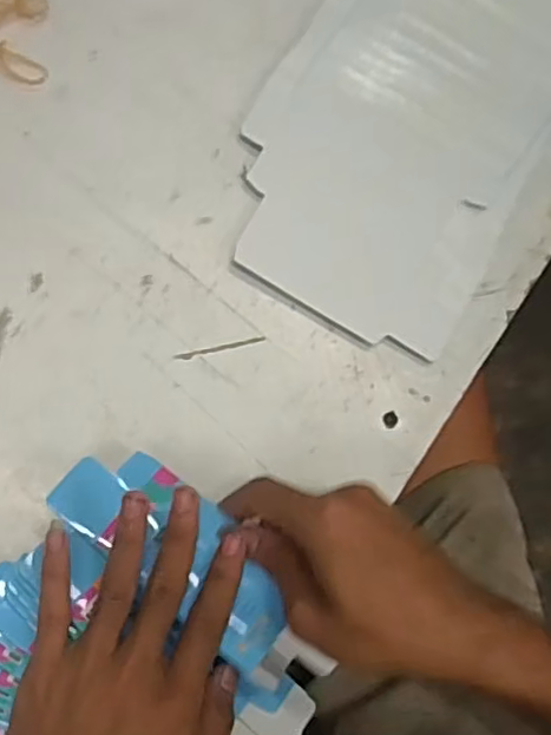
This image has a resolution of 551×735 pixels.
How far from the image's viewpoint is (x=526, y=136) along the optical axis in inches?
18.64

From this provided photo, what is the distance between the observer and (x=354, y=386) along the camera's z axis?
0.419m

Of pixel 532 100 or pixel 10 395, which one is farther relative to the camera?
pixel 532 100

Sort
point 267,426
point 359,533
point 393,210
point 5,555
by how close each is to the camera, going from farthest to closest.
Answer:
point 393,210
point 267,426
point 5,555
point 359,533

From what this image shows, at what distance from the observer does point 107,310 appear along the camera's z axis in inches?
15.73

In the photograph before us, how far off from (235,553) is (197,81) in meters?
0.279

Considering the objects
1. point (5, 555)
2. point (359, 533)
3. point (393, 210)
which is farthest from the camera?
point (393, 210)

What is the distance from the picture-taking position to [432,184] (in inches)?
17.87

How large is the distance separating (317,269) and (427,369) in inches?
3.33

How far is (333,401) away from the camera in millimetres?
413

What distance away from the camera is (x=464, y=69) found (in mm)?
467

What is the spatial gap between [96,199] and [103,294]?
0.186ft

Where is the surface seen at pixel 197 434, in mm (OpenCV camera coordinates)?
(-44, 38, 390)

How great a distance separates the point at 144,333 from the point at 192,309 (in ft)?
0.100

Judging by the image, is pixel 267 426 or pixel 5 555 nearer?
pixel 5 555

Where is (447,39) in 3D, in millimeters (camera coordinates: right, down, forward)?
(94, -183, 470)

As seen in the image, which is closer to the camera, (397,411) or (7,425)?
(7,425)

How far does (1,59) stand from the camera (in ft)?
1.376

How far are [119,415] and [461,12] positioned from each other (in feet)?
1.007

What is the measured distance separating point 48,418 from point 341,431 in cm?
16.3

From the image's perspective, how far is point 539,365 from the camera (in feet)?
3.945

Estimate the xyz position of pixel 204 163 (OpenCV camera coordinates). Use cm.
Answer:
(-4.3, -11.4, 43.1)

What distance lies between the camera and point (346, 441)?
0.409 meters
